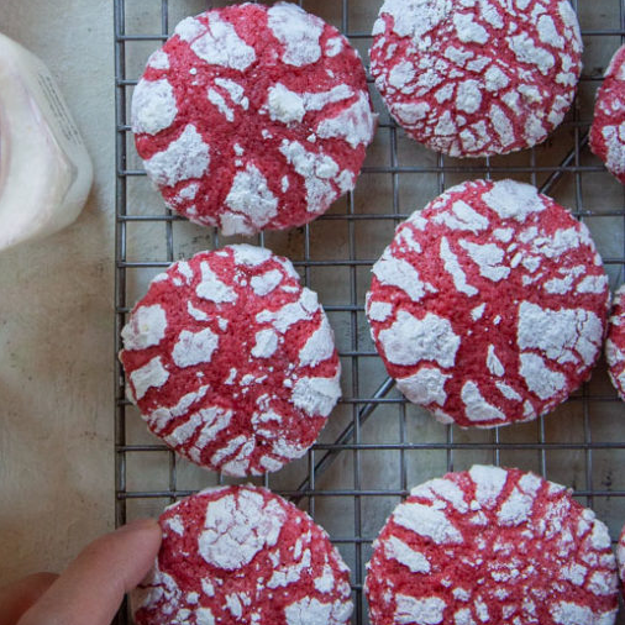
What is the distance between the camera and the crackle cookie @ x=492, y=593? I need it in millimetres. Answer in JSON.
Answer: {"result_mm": 394}
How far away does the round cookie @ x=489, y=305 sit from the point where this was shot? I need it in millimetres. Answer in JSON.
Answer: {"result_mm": 396}
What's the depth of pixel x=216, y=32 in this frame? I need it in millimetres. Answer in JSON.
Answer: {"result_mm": 398}
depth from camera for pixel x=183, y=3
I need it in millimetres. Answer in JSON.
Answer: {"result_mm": 424}
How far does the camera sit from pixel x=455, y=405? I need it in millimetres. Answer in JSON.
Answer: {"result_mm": 402}
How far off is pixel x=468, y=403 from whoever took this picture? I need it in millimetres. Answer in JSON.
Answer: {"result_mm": 401}
